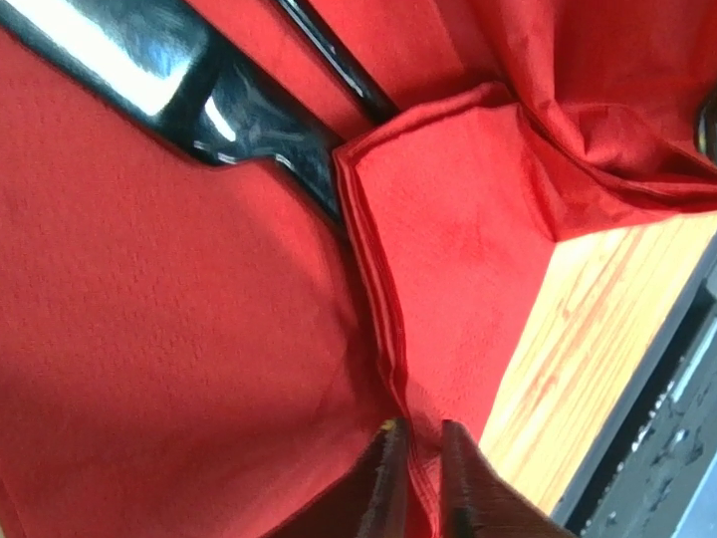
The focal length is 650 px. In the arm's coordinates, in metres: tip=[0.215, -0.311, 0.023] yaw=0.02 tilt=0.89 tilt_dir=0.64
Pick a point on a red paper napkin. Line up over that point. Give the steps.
Red paper napkin: pixel (180, 358)
Going straight down, the gripper lands at: (382, 418)
Gap right in the picture ≈ -0.048 m
Gap up in the picture ≈ 0.030 m
Picture right, in the arm's axes = (cos(yaw), sin(yaw)) = (cos(0.02), sin(0.02)) = (1.000, 0.020)
Picture up, in the arm's axes = (-sin(yaw), cos(yaw)) = (-0.020, 1.000)
Move = gap right × picture right + gap up × picture up = -0.048 × (1.000, 0.020) + 0.030 × (-0.020, 1.000) = (-0.049, 0.029) m
Goal = tip + move = (0.215, -0.311) + (-0.049, 0.029) = (0.166, -0.282) m
Distance to move = √((-0.049)² + 0.029²) = 0.057 m
Lined up before moving (within 0.02 m)? 0.057 ≥ 0.02, so no
